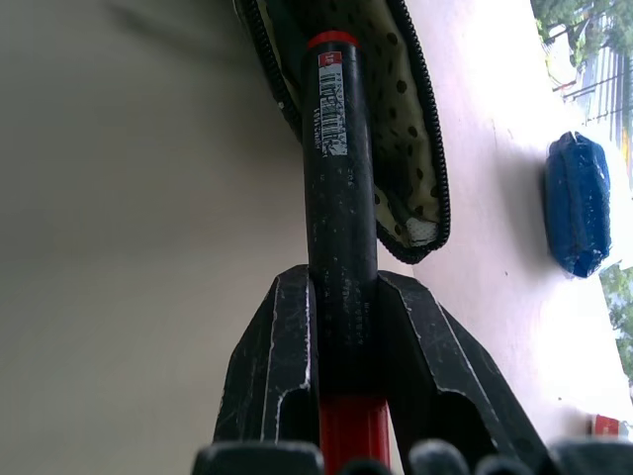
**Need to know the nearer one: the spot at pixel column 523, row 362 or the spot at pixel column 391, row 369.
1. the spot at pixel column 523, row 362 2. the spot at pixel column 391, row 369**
2

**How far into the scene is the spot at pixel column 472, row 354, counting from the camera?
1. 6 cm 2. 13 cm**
1

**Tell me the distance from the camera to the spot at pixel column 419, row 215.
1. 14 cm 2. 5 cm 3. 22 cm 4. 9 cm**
1

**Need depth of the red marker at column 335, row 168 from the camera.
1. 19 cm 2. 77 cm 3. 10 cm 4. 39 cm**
3

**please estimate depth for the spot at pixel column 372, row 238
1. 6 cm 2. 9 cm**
2

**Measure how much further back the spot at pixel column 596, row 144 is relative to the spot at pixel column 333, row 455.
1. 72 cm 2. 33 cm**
2

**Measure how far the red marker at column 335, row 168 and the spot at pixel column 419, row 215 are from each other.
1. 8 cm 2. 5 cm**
2

